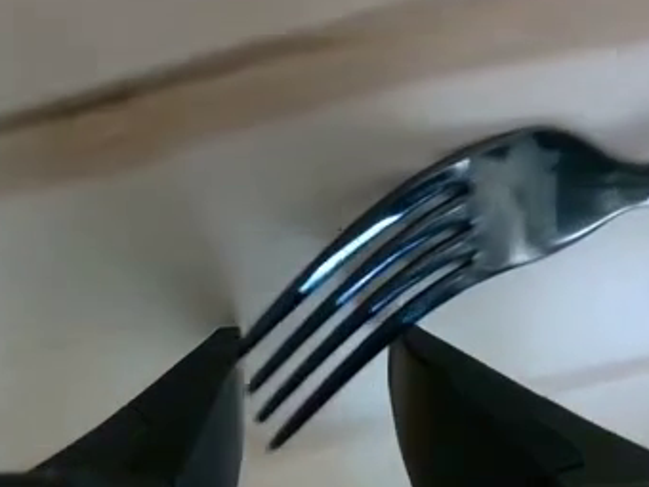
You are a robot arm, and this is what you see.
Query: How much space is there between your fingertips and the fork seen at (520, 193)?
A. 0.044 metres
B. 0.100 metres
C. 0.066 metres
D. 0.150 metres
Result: A.
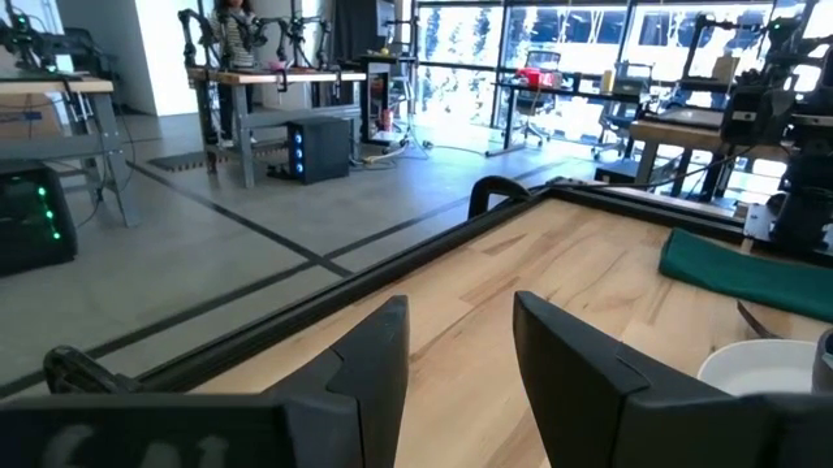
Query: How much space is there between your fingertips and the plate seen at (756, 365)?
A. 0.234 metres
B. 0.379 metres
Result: B.
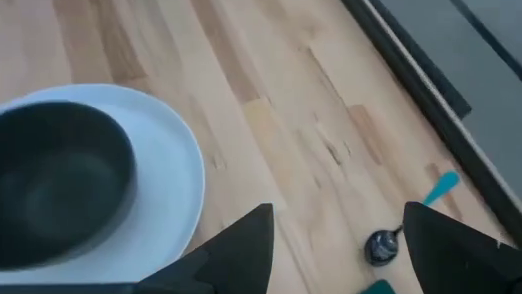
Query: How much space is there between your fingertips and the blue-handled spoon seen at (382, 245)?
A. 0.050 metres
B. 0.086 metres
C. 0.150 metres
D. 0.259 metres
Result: D.
